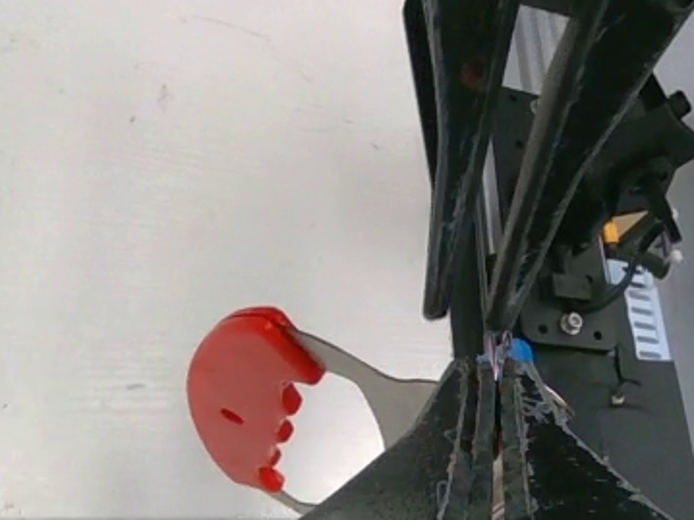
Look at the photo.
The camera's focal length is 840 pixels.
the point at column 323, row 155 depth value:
20.6 inches.
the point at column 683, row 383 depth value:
20.7 inches.
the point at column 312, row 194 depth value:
20.0 inches.
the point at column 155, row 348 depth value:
17.1 inches.
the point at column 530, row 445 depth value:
3.8 inches.
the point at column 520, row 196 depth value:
6.3 inches.
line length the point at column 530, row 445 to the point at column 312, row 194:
16.4 inches.
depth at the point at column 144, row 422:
16.4 inches.
